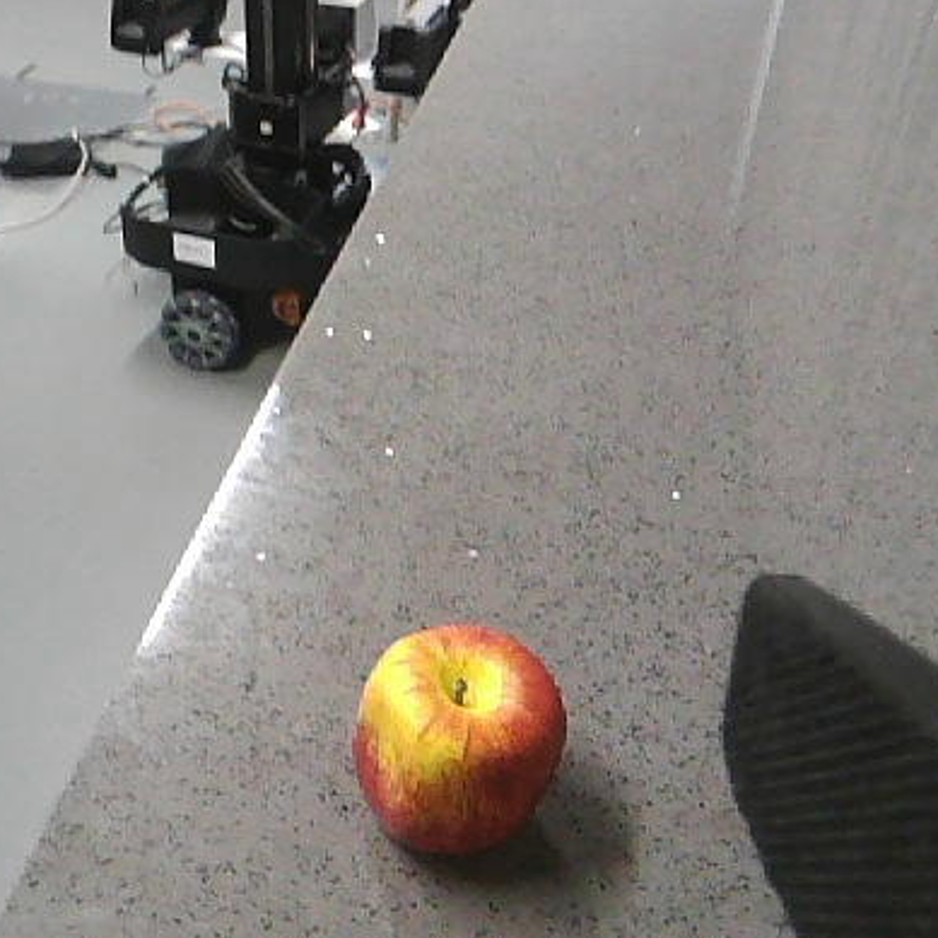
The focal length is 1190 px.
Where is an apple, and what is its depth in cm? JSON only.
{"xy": [461, 722], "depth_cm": 39.0}
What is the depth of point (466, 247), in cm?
79.5
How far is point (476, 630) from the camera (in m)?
0.427
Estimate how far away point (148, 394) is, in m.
2.089
